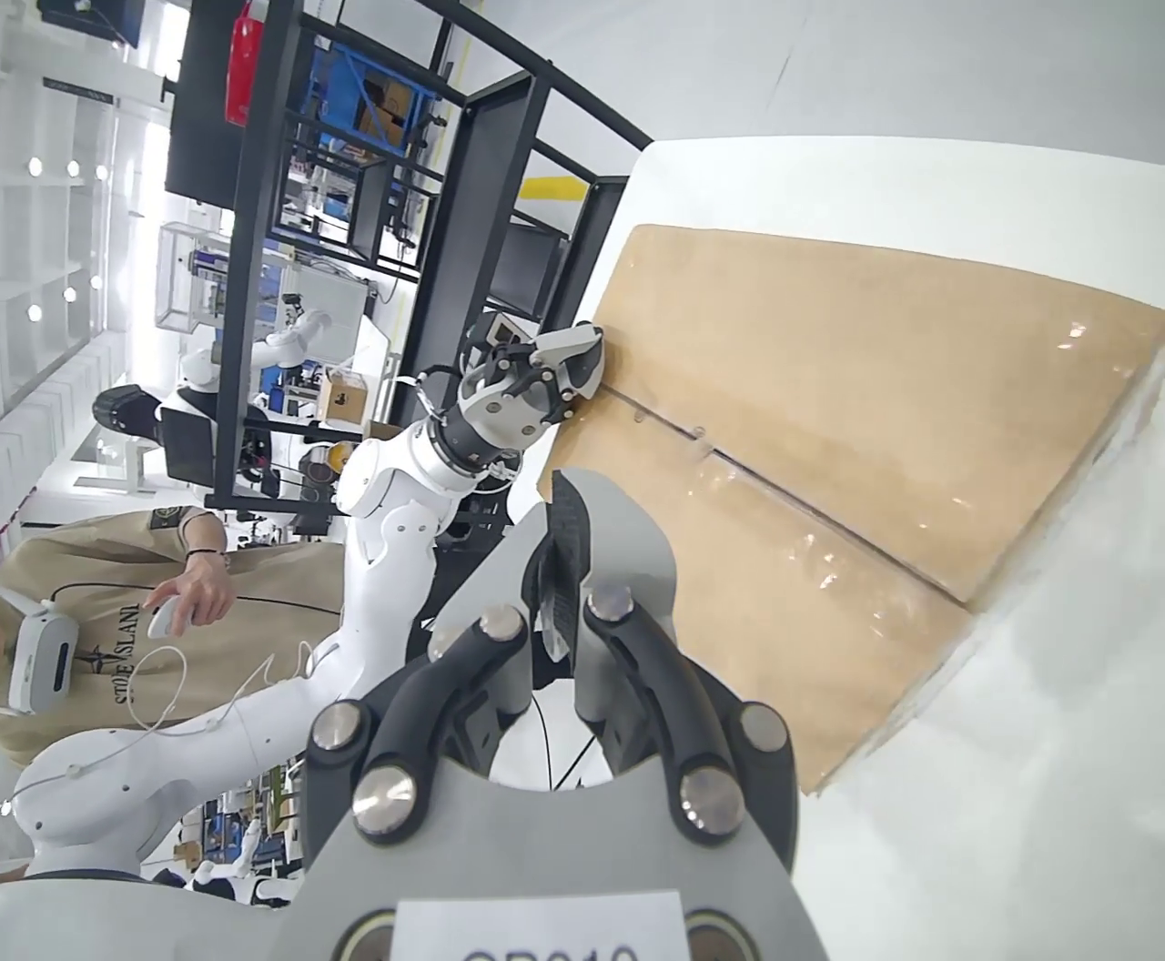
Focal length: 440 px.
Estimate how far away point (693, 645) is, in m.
0.255
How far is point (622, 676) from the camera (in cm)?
7.6
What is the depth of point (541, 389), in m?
0.334
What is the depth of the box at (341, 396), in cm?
170.5
